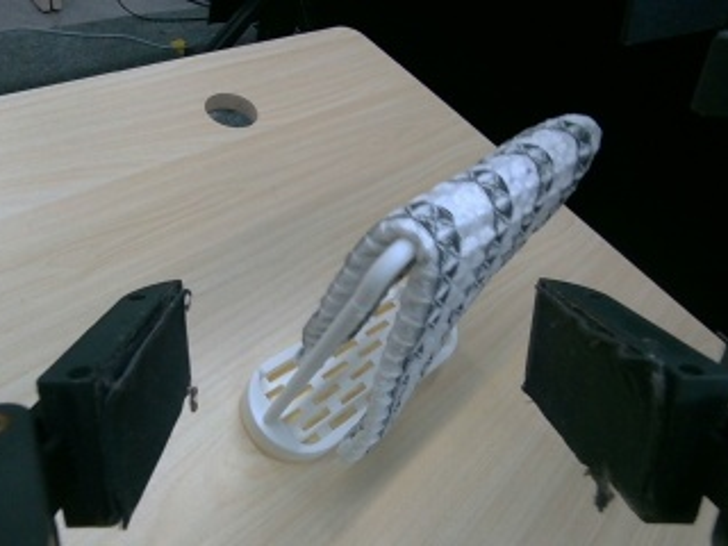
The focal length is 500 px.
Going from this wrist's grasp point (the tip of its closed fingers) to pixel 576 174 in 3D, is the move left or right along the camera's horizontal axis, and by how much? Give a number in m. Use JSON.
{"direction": "right", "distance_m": 0.093}

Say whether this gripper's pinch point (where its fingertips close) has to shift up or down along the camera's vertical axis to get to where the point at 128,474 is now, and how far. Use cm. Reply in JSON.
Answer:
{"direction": "down", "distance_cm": 2.2}

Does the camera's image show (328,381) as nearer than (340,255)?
Yes

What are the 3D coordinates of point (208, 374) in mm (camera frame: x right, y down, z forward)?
(-97, 63, 301)

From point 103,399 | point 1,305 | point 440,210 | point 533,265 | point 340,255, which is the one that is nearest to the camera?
point 103,399

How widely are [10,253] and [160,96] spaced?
0.202 meters

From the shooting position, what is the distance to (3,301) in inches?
10.99

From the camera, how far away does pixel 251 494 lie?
0.889 feet

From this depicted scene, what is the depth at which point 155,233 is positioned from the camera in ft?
1.136

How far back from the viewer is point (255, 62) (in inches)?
20.08

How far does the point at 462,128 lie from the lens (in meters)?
0.571

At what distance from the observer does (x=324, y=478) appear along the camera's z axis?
11.47 inches

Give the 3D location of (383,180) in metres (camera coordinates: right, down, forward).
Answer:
(0.017, -0.087, 0.468)

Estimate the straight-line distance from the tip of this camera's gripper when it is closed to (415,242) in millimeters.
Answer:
44

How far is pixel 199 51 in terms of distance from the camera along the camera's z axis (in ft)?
4.994

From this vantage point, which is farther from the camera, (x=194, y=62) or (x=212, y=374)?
(x=194, y=62)

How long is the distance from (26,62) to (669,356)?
64.13 inches

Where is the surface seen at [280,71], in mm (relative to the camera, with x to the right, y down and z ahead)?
(-88, -212, 514)

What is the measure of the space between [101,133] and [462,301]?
0.336 m

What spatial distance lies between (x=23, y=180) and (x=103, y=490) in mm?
351

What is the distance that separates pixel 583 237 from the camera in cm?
52.7

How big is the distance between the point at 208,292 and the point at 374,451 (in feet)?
0.501

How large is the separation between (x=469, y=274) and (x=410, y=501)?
0.611ft

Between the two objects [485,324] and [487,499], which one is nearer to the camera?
[487,499]

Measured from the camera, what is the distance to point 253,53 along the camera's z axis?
51.7 cm

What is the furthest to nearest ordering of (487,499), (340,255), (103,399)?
(340,255), (487,499), (103,399)

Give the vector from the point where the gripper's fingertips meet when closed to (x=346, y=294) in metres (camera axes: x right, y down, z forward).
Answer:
(-0.006, 0.000, 0.067)
